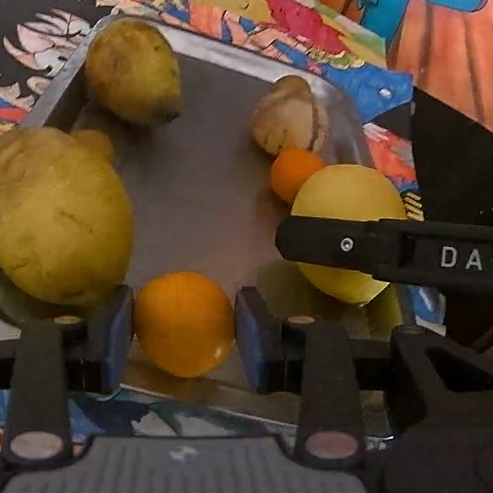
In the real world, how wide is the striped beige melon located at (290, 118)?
4.6 centimeters or so.
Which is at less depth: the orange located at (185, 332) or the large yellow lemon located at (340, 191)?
The orange is closer to the camera.
